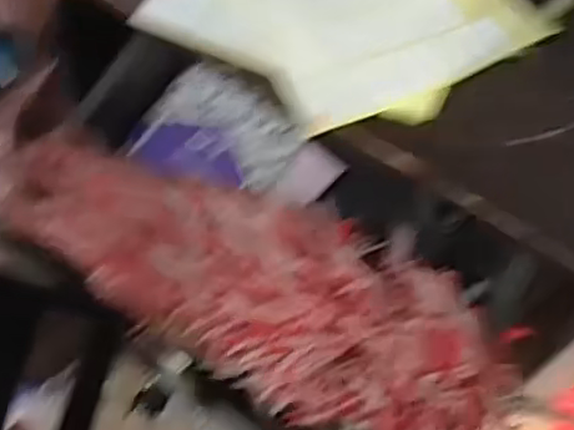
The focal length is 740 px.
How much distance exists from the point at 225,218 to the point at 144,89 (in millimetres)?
167

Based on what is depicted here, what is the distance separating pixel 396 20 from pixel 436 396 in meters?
0.257

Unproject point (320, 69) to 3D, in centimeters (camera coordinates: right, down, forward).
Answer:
(2.1, -9.4, 48.2)

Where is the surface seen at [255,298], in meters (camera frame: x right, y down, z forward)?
(-0.019, 0.048, 0.421)

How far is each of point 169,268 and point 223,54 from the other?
6.05 inches

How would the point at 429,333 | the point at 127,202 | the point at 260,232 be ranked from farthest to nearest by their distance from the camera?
the point at 127,202 → the point at 260,232 → the point at 429,333

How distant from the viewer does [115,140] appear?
56.9 centimetres

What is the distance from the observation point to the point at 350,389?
44.0cm

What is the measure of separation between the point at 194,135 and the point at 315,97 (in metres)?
0.151

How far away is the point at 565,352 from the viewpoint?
2.780 ft

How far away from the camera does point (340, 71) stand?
483mm

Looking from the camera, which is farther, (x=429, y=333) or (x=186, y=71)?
(x=186, y=71)

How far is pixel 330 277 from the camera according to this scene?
17.08 inches

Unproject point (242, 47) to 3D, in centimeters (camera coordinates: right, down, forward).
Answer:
(-3.1, -11.5, 50.9)

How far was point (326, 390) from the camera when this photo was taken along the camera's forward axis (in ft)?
1.438

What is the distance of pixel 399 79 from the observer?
0.481 metres

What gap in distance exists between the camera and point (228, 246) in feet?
1.494

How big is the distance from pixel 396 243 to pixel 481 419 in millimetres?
118

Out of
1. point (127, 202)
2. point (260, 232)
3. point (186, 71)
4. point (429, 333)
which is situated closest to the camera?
point (429, 333)

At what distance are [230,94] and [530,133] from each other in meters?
0.245

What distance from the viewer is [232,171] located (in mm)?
583

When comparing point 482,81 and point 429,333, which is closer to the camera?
point 429,333

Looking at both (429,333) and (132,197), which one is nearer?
(429,333)
